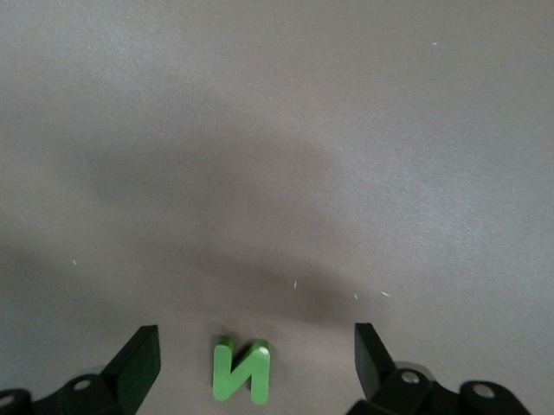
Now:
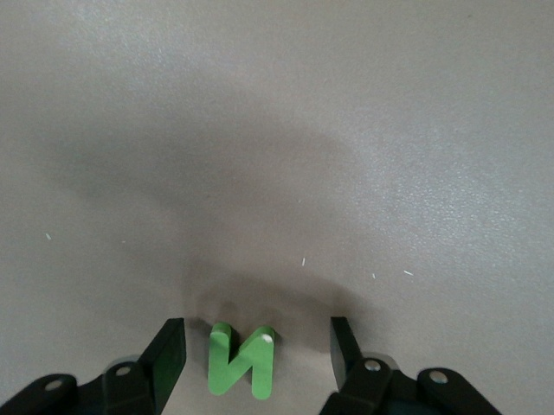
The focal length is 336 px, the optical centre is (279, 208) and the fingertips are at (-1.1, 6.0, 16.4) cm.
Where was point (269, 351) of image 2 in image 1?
[266, 362]
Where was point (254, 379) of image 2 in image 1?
[253, 386]
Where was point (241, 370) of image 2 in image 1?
[242, 379]
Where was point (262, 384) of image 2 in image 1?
[260, 391]
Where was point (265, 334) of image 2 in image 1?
[263, 347]
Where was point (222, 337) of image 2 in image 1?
[225, 350]
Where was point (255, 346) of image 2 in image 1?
[254, 357]
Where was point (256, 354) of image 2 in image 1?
[255, 365]
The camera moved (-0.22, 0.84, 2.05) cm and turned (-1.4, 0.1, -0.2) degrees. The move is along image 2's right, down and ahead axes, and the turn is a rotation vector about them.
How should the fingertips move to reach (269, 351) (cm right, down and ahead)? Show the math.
In image 1: (266, 362)
Lens distortion: small
Without the rotation = (266, 362) rotated by (1.4, -0.1, 0.2) degrees = (265, 352)
Parallax in x = 265 - 269 = -4 px, too small to triangulate
Estimated depth ≈ 14.9 cm
Right of the camera = (x - centre x) × depth / focal length = (269 - 279) × 14.9 / 336 = -0.4 cm
Down from the camera = (y - centre y) × depth / focal length = (351 - 208) × 14.9 / 336 = 6.3 cm
From the fingertips = (right, down, depth) - fingertips = (-0.4, 6.3, 14.9) - (-1.1, 6.0, 16.4) = (0.7, 0.3, -1.5) cm
Between the fingers? yes
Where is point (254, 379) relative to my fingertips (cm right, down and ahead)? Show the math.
In image 1: (253, 386)
Lens distortion: small
Without the rotation = (253, 386) rotated by (1.4, -0.1, 0.2) degrees = (252, 376)
Parallax in y = 376 - 379 = -3 px, too small to triangulate
Estimated depth ≈ 15.1 cm
Right of the camera = (x - centre x) × depth / focal length = (254 - 279) × 15.1 / 336 = -1.1 cm
Down from the camera = (y - centre y) × depth / focal length = (379 - 208) × 15.1 / 336 = 7.7 cm
From the fingertips = (right, down, depth) - fingertips = (-1.1, 7.7, 15.1) - (-1.1, 6.0, 16.4) = (0.0, 1.7, -1.3) cm
Between the fingers? maybe
